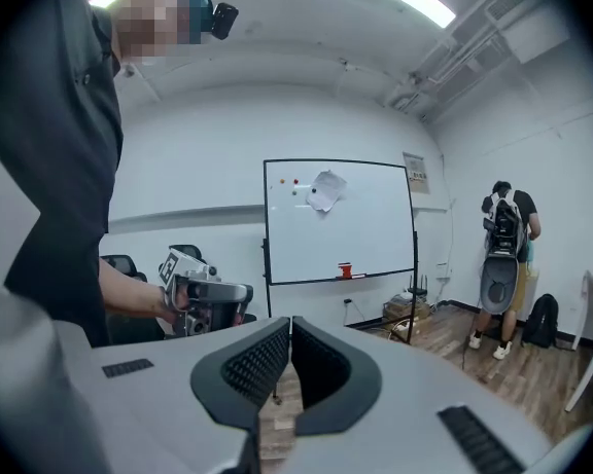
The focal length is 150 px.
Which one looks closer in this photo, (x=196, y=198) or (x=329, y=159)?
(x=329, y=159)

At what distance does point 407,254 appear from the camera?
1143 mm

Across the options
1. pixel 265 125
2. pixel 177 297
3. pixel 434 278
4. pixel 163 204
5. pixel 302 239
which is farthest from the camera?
pixel 434 278

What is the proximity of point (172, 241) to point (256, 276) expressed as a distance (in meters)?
0.983

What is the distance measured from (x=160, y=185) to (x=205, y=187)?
1.777ft

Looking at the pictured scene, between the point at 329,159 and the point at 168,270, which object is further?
the point at 329,159

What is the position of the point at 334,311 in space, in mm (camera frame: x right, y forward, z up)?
(427, 1622, -834)

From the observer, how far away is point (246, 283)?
1.493 metres

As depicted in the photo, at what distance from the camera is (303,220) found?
1.078m

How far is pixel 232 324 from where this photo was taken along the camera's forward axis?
0.227 meters

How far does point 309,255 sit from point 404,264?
2.671 feet

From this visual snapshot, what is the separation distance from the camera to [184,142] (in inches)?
52.43

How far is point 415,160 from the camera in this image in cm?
175.5

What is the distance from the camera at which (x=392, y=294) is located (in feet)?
5.815

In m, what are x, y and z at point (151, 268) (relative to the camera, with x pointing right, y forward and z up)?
(-1.601, 1.321, -0.339)

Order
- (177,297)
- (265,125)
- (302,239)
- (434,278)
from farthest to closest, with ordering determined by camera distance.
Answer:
(434,278) > (265,125) > (302,239) > (177,297)

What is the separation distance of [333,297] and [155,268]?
199.5 centimetres

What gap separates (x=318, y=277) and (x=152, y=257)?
1.753 meters

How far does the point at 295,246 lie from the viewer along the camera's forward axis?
1.069 metres

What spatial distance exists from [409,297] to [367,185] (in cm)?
142.7

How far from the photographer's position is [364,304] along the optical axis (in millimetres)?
1691

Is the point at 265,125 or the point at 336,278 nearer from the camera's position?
the point at 336,278

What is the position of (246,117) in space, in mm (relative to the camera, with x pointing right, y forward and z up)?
(-548, 1457, 1339)
